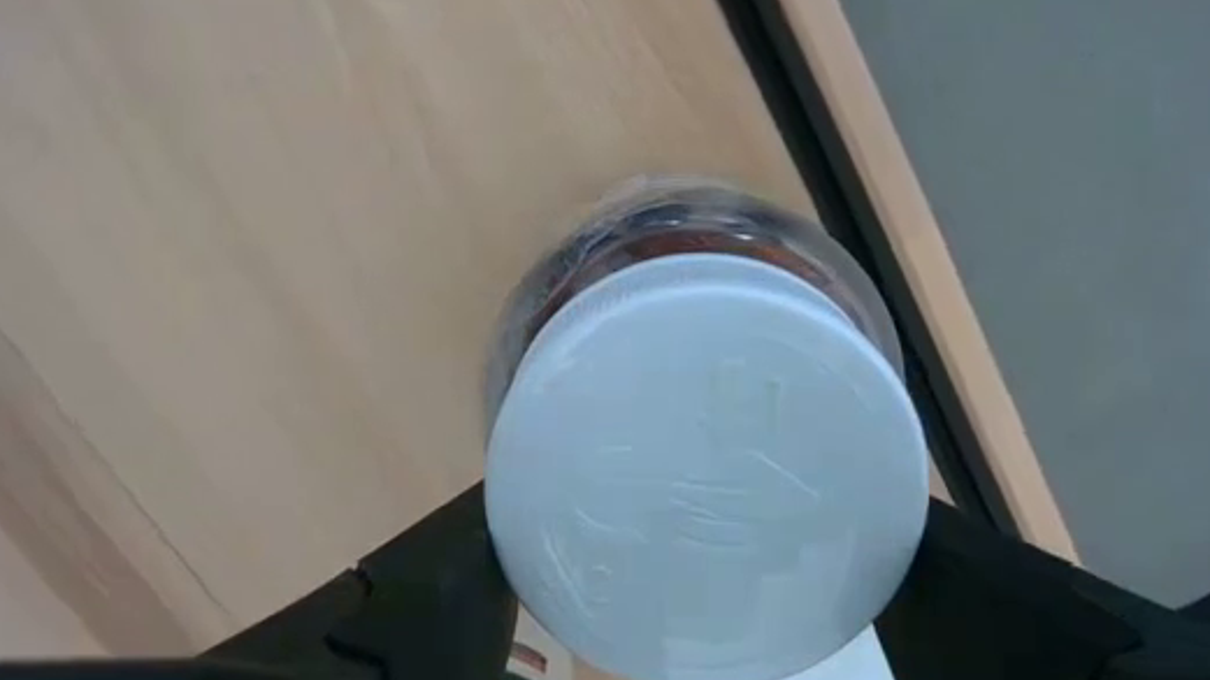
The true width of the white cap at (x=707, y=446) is 5.1 cm.
